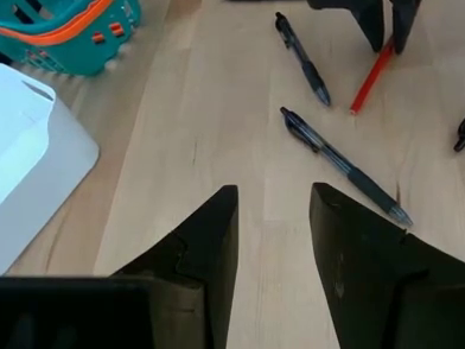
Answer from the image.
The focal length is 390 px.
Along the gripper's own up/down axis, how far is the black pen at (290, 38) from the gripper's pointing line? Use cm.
up: 1.9 centimetres
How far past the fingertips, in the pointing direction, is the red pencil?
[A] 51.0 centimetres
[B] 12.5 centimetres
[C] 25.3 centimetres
[C]
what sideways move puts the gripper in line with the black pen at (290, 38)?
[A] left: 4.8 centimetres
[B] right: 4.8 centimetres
[B]
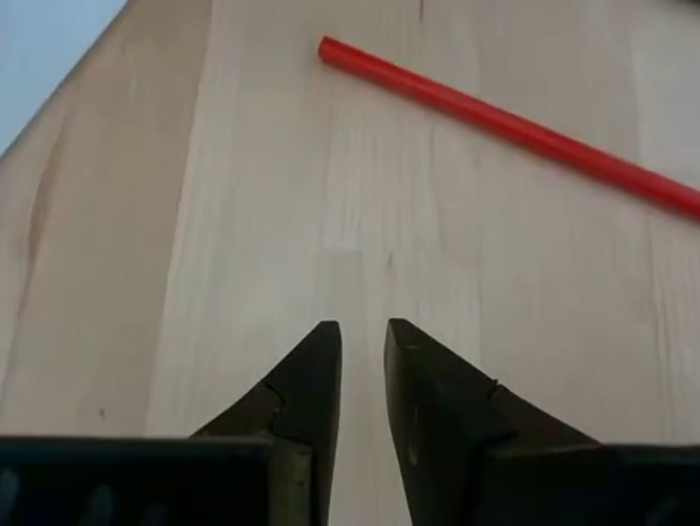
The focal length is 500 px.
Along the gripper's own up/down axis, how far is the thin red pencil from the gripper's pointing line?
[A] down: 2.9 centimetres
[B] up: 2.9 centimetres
[B]
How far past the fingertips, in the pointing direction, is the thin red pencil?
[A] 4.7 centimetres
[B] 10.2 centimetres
[A]
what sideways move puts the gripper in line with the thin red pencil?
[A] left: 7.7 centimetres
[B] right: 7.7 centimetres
[B]
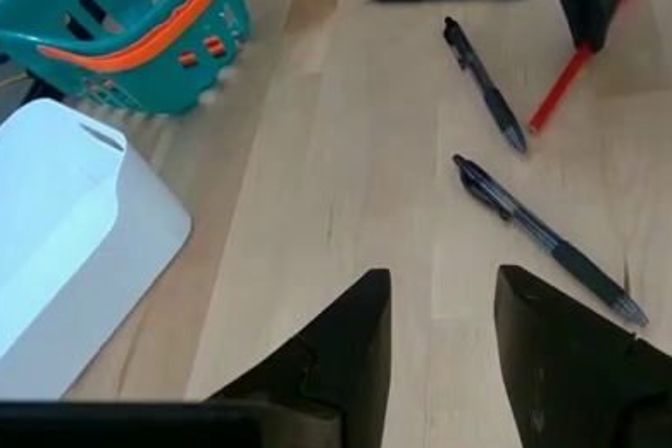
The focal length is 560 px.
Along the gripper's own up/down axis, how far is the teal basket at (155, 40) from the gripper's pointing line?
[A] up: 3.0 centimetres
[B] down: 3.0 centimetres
[A]
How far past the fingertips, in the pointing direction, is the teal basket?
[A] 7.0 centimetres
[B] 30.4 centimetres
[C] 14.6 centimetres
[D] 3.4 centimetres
[B]
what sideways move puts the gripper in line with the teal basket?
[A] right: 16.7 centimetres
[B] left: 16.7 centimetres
[B]
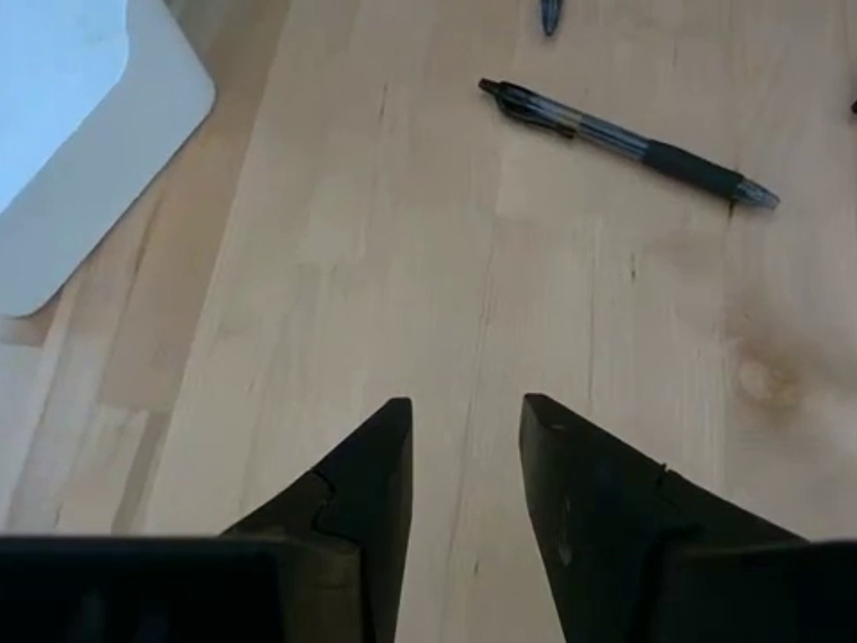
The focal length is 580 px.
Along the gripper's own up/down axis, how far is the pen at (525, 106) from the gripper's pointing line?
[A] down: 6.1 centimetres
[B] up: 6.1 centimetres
[B]
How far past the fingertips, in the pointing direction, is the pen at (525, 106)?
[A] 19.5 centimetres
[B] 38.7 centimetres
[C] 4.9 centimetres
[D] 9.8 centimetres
[A]
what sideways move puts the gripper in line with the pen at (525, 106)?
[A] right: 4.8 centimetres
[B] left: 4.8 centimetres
[A]
